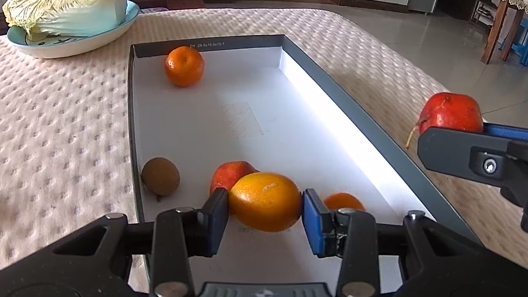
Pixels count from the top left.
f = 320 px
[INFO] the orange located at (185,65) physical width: 39 millimeters.
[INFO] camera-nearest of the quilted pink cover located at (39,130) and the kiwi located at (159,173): The kiwi.
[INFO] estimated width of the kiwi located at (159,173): 26 millimeters.
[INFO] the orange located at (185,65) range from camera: 294 millimeters.
